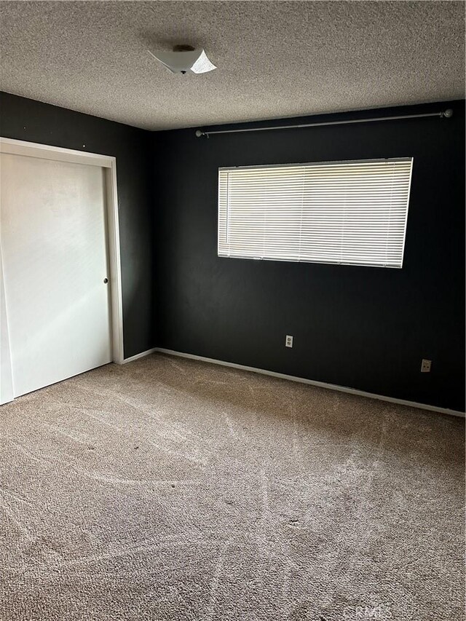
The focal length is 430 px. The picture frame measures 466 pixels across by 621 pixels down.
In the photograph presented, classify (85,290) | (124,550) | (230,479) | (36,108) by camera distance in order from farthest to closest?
1. (85,290)
2. (36,108)
3. (230,479)
4. (124,550)

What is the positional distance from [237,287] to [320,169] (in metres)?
1.36

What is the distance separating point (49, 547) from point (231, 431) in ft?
4.67

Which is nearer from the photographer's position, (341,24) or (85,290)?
(341,24)

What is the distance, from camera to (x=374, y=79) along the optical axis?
2.59m

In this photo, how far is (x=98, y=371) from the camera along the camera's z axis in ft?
13.8

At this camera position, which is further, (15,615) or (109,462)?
(109,462)

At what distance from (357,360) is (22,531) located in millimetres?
2778

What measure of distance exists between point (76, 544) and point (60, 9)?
2.38m

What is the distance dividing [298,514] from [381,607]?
0.60 meters

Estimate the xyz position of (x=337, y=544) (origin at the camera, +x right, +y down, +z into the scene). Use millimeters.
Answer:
(508, 1135, 2068)

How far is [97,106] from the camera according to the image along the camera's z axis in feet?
11.2

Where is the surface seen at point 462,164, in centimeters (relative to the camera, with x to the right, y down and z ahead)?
(167, -106, 310)

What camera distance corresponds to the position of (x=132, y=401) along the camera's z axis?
11.7 ft

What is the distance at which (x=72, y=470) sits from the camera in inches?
103

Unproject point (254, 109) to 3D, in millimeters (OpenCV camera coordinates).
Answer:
(173, -1614, 3420)

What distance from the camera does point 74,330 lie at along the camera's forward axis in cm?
401

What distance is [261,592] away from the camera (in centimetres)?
179

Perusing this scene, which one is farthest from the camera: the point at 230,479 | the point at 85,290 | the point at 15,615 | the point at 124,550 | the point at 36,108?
the point at 85,290

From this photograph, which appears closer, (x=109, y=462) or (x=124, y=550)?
(x=124, y=550)

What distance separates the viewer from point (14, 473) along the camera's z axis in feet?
8.41

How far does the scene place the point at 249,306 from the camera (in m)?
4.22

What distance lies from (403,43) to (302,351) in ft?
8.52
